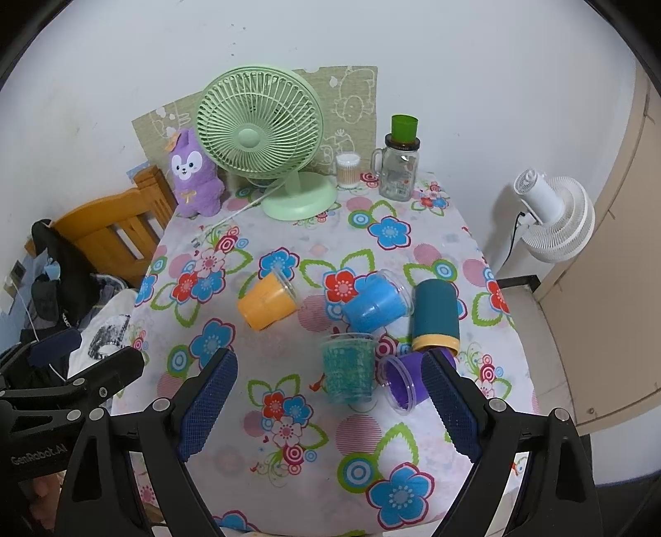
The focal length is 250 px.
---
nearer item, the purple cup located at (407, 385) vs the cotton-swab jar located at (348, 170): The purple cup
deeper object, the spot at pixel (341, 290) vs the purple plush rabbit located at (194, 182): The purple plush rabbit located at (194, 182)
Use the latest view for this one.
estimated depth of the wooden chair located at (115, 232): 648 millimetres
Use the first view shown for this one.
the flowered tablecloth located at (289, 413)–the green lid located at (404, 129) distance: 515 millimetres
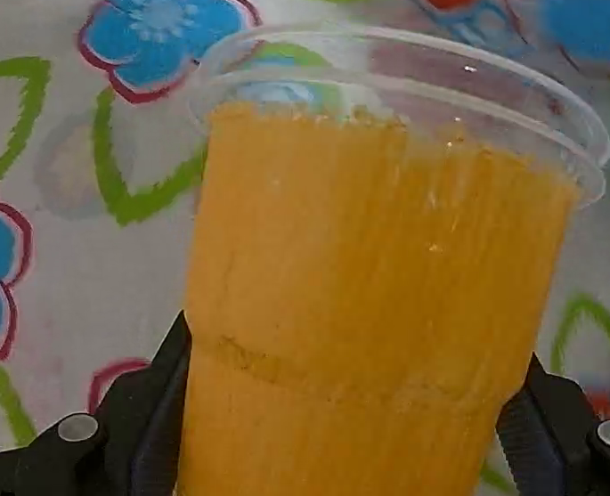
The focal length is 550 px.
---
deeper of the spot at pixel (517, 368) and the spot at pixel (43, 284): The spot at pixel (43, 284)
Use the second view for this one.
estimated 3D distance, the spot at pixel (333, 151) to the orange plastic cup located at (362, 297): 19 millimetres
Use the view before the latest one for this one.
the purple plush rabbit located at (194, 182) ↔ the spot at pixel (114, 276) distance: 680 millimetres
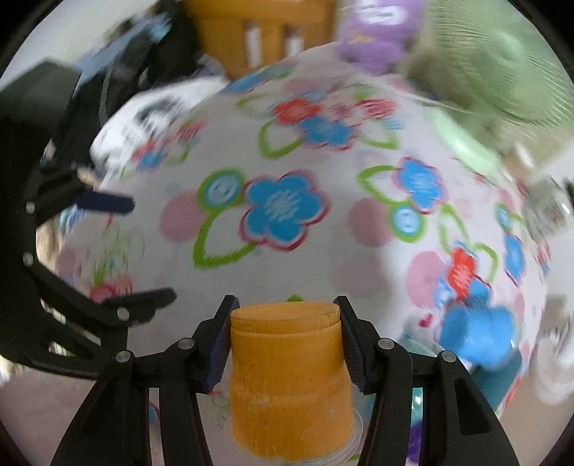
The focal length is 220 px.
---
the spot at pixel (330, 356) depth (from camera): 81 millimetres
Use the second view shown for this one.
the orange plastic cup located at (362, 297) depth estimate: 69 millimetres
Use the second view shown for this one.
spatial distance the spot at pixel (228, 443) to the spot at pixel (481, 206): 49 millimetres
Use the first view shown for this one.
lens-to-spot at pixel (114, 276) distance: 777 millimetres
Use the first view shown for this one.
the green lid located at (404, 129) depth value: 407 millimetres
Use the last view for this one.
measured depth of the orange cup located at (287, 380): 72 millimetres
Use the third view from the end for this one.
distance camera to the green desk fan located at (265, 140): 333 millimetres
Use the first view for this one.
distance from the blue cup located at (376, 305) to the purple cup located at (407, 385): 113 millimetres
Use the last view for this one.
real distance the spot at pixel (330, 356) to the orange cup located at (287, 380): 20 millimetres
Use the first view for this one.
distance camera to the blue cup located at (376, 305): 325 millimetres
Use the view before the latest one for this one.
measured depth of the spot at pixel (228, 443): 78 millimetres
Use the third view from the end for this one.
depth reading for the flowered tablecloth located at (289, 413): 303 millimetres
